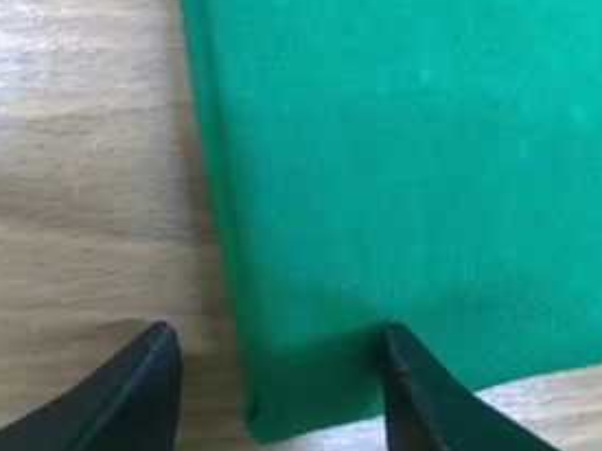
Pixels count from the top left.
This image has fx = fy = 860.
Q: What depth would a depth sensor at the camera report for the surface at (145, 77) (cm)? Answer in a sentence.
A: The surface at (145, 77) appears at a camera distance of 14.8 cm.
Q: The surface at (165, 213) is how far from the camera (cm)? Answer in a sentence.
A: In this image, the depth of the surface at (165, 213) is roughly 15.1 cm.
Q: Please report the distance between the lens and the surface at (97, 239). Use cm. Answer in a sentence.
A: The range from the camera to the surface at (97, 239) is 14.8 cm.
Q: Can you measure the surface at (145, 77) to the surface at (303, 390) (cm)? Answer in a sentence.
A: The direct distance between the surface at (145, 77) and the surface at (303, 390) works out to 6.3 cm.
Q: Straight-line distance, the surface at (165, 213) to the surface at (346, 51) (cm)? Answer in a sentence.
A: The distance from the surface at (165, 213) to the surface at (346, 51) is 4.4 cm.
Q: Range to the surface at (303, 390) (cm)? Answer in a sentence.
A: Seen from the camera, the surface at (303, 390) lies at a depth of 15.7 cm.
